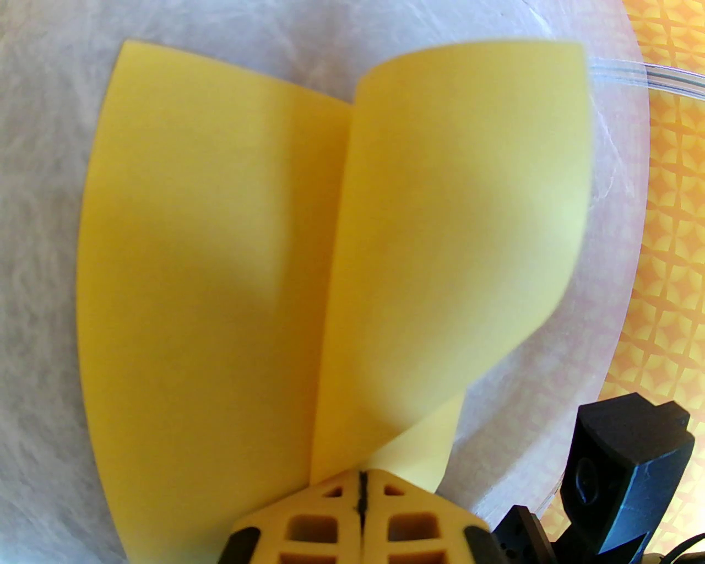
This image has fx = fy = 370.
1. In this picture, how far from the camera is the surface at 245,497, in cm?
Approximately 6.9 cm.
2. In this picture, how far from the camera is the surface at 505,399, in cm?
Approximately 14.6 cm.
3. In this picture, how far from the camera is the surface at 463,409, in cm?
Approximately 12.0 cm.
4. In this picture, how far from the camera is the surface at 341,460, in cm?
Approximately 8.3 cm.
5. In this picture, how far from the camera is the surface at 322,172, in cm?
Approximately 6.0 cm.
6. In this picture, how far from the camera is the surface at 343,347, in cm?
Approximately 7.2 cm.
